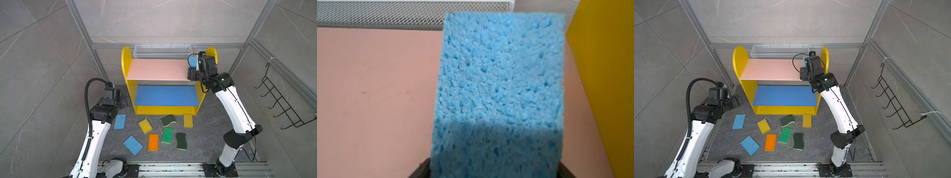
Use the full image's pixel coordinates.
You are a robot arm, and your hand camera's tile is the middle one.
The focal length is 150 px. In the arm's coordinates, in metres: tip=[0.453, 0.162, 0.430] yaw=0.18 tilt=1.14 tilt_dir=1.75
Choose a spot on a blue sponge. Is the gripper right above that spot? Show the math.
Blue sponge: pixel (497, 83)
Spot straight below the gripper: (491, 169)
Error right in the picture ≈ 0.002 m
Error up in the picture ≈ 0.022 m
Picture right, in the arm's axes = (cos(yaw), sin(yaw)) = (cos(0.18), sin(0.18)) = (0.984, 0.179)
Picture up, in the arm's axes = (-sin(yaw), cos(yaw)) = (-0.179, 0.984)
Move = error right · picture right + error up · picture up = 0.002 · (0.984, 0.179) + 0.022 · (-0.179, 0.984) = (-0.002, 0.022) m
Goal = tip + move = (0.453, 0.162) + (-0.002, 0.022) = (0.451, 0.184) m
Length of the move = √((-0.002)² + 0.022²) = 0.022 m
Lined up (within 0.02 m)? 0.022 ≥ 0.02, so no
